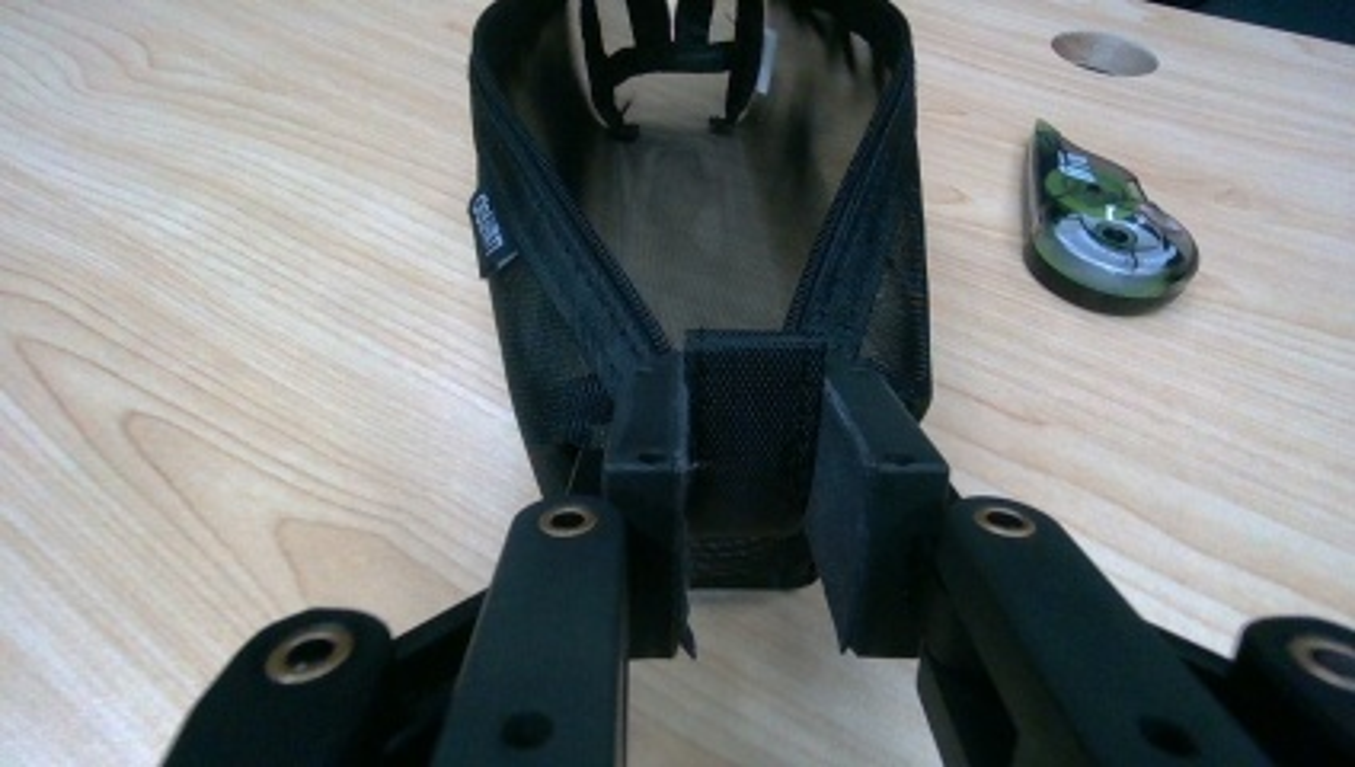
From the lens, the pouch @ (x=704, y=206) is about 24.0cm away.
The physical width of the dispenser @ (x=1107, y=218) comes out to 5.7cm.
